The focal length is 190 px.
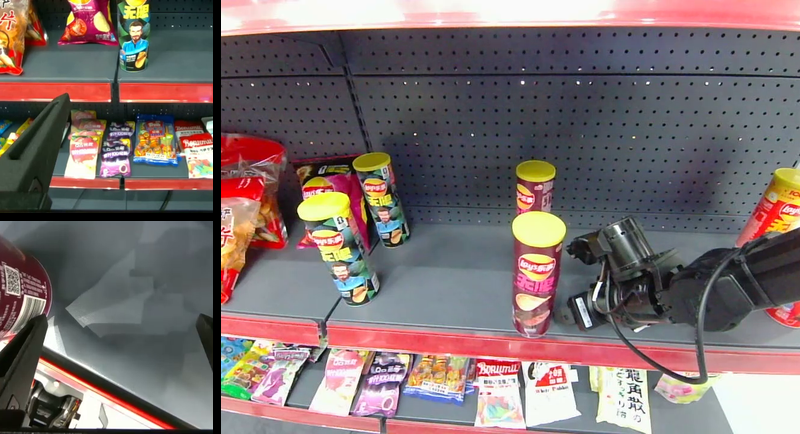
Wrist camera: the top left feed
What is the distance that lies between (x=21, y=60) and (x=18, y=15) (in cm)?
11.1

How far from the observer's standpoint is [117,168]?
68.6 cm

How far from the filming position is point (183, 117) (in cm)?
84.8

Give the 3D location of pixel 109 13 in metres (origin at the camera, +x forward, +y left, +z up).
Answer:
(0.564, -0.011, 0.267)

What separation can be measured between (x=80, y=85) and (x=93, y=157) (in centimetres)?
38.4

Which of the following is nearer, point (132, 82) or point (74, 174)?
point (132, 82)

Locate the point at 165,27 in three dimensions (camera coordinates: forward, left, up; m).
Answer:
(0.605, -0.191, 0.253)

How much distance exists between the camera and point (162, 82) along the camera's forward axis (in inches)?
15.31

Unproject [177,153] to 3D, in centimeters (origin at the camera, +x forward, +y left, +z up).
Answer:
(70.7, -26.9, -17.9)

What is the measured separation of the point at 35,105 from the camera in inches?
36.70

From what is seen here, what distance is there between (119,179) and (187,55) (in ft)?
1.506

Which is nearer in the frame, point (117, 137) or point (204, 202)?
point (117, 137)

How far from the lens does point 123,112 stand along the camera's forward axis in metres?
0.870

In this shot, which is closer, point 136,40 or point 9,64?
point 136,40

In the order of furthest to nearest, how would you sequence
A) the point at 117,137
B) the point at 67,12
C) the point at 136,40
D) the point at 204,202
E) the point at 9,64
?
the point at 204,202
the point at 117,137
the point at 67,12
the point at 9,64
the point at 136,40

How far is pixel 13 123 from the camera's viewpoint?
0.948 meters

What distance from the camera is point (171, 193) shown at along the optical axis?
1.012 metres

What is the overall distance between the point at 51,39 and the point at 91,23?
15.3 centimetres

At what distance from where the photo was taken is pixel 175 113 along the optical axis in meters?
0.841

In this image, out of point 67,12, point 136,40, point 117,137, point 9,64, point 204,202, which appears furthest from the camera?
point 204,202

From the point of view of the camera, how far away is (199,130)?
75.0 centimetres

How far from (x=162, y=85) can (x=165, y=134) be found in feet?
1.358

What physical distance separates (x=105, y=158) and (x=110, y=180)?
0.080 meters
